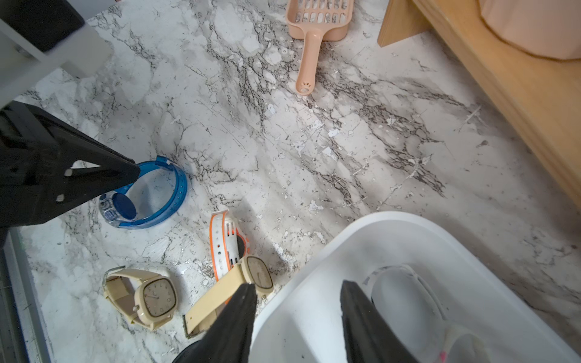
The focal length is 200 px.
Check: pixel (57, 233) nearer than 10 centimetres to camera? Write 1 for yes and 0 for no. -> 0
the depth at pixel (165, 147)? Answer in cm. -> Around 24.9 centimetres.
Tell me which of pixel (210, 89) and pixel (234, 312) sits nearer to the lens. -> The closer one is pixel (234, 312).
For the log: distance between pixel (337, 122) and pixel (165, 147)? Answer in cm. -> Looks like 21.0 centimetres.
